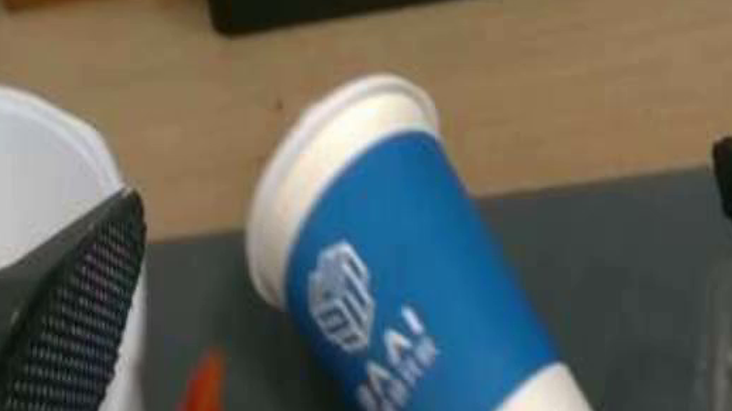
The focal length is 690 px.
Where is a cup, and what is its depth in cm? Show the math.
Position in the image: (369, 242)
Edges: (328, 368), (511, 273)
Size in pixels = √((511 − 328)² + (368 − 273)²) = 206 px
Real size ≈ 6.8 cm
Distance from the camera = focal length × real size ÷ size in pixels = 690 × 6.8 ÷ 206 = 22.8 cm
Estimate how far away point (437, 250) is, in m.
0.23
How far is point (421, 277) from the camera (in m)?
0.23
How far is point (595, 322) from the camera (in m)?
0.29
